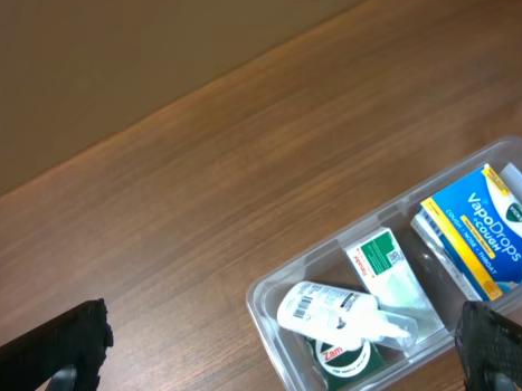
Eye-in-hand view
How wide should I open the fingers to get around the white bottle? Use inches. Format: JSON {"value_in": 2.1}
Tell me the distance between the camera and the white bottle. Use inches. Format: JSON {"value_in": 13.7}
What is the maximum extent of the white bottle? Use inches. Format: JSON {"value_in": 5.5}
